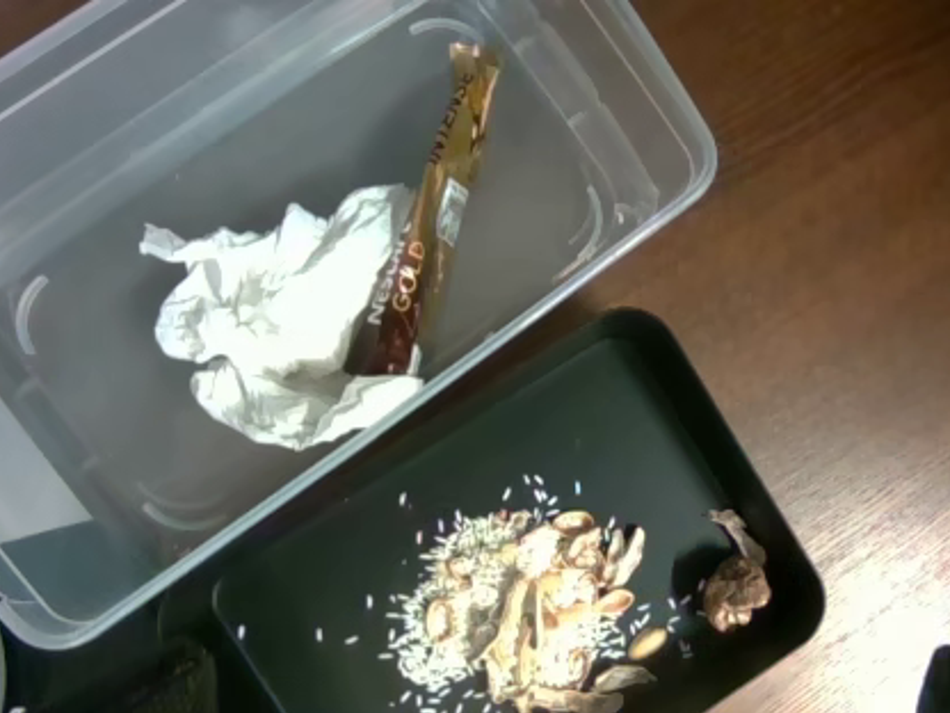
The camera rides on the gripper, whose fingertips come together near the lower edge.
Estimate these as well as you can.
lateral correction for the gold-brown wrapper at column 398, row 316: left by 7.5 cm
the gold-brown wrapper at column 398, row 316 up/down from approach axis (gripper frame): down by 2.9 cm
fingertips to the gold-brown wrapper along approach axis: 24.7 cm
